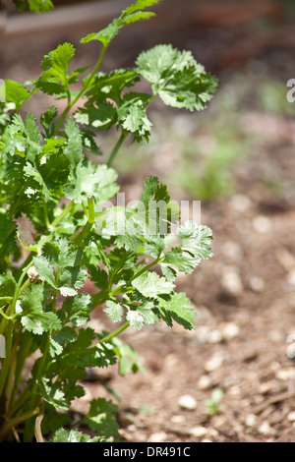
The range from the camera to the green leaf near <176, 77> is 45 cm.
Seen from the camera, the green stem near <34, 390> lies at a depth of 44 cm.
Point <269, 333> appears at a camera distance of 61 cm.
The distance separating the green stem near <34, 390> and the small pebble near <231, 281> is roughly 28 cm.
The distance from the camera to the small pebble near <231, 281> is 69 cm.
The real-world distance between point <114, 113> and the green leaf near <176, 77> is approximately 4 cm.
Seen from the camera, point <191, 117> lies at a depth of 95 cm.
